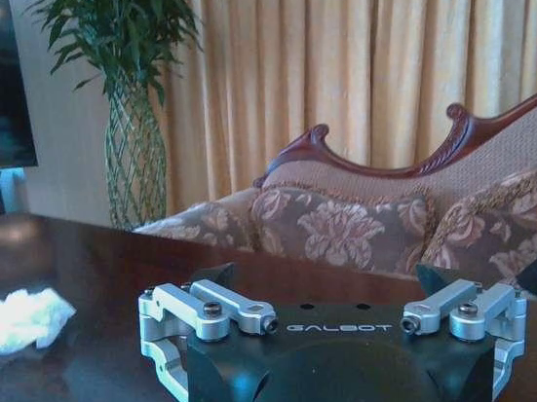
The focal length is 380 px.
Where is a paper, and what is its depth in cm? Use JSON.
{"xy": [31, 316], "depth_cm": 28.1}
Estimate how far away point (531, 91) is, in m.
1.75
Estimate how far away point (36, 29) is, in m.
2.08
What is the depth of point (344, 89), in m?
2.15
